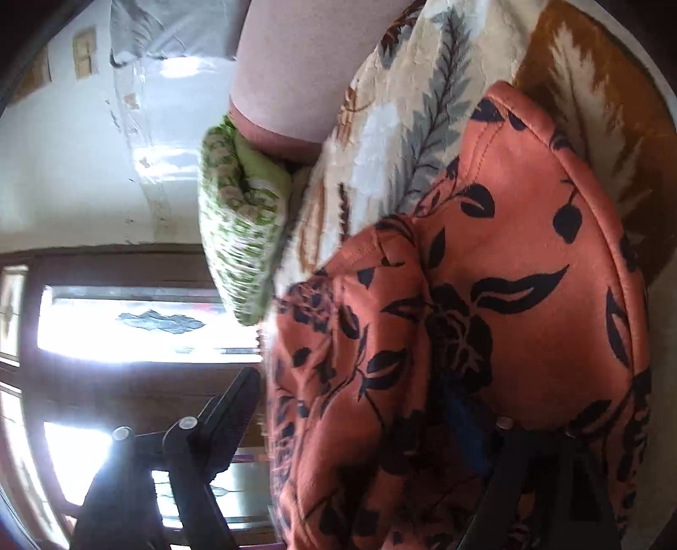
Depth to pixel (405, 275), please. The camera is 4.3 inches from pixel (405, 275).
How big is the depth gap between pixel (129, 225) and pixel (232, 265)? Approximately 17.8 inches.
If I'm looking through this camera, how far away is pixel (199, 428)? Looks like 2.8 inches.
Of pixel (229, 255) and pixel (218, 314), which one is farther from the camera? The more distant is pixel (218, 314).
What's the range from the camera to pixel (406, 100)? 6.6 inches, roughly.
